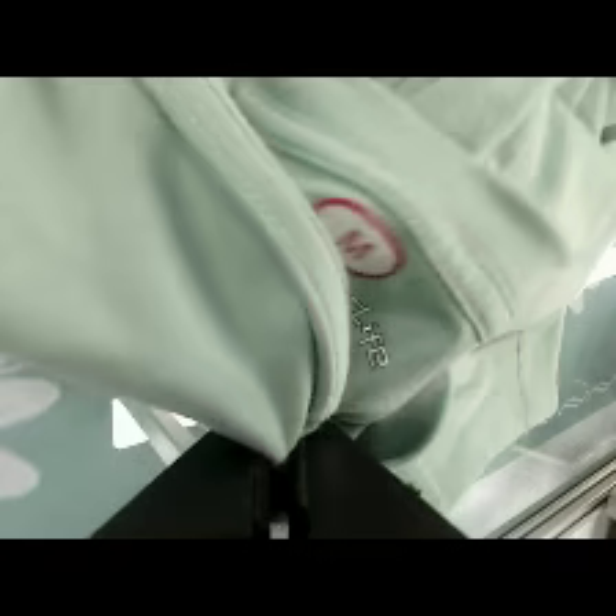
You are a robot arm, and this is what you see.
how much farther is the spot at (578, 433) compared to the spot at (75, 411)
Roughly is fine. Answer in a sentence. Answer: My estimate is 10 in.
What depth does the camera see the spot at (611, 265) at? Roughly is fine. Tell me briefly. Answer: Looks like 15 in.
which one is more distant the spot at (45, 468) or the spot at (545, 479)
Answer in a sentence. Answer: The spot at (545, 479) sits farther back.
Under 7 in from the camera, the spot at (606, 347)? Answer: no
